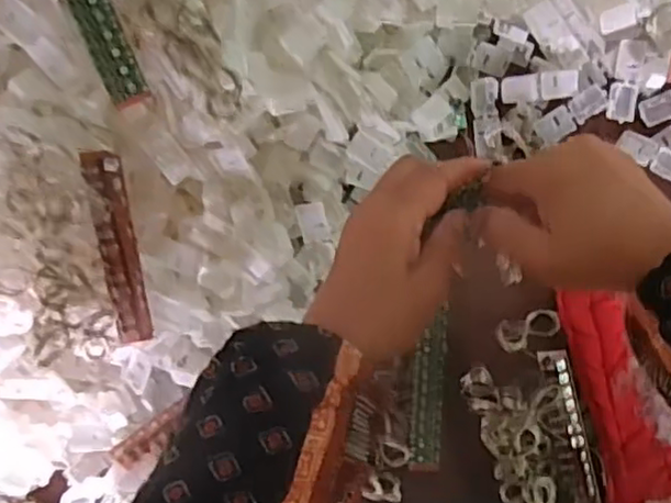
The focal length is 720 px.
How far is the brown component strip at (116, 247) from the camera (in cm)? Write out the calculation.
Edge pixels: (98, 151), (138, 343)
Actual size ≈ 12.1 cm
Apparent size = √((138 − 98)² + (343 − 151)²) = 196 px
Depth = focal length × actual size ÷ apparent size = 720 × 12.1 ÷ 196 = 44.4 cm
